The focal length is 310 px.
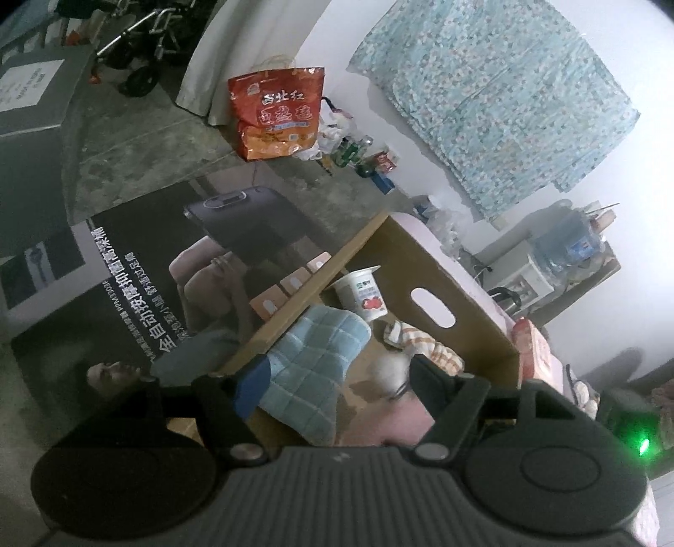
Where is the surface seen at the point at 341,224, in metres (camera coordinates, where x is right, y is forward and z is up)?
(0.007, 1.335, 0.270)

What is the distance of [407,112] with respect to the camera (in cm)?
146.9

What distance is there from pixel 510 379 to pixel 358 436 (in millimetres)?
223

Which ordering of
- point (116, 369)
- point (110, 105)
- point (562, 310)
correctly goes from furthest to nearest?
point (562, 310)
point (110, 105)
point (116, 369)

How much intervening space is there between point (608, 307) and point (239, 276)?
2205 millimetres

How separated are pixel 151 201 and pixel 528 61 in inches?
67.24

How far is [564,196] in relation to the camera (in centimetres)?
138.6

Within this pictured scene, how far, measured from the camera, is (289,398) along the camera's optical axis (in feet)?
0.93

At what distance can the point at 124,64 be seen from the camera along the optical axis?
1.05 m

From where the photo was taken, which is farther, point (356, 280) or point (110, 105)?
point (110, 105)

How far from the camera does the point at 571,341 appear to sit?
1774 millimetres

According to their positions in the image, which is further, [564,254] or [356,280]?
[564,254]

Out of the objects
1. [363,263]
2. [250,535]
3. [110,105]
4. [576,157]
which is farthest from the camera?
[576,157]

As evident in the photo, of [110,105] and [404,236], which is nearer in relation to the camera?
[404,236]

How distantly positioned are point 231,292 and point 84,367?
21.6 cm

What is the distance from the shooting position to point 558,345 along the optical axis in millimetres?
1842

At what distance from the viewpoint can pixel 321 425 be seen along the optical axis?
0.28m

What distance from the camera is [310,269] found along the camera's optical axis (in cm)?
49.1

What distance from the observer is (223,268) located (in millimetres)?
413

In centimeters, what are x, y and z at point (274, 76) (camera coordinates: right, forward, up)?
(-26.1, 102.6, 83.5)

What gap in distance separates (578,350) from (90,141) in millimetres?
3026

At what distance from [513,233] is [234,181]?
167.6 centimetres

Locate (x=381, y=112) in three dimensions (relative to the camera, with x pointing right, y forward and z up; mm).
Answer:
(229, 1552, 975)
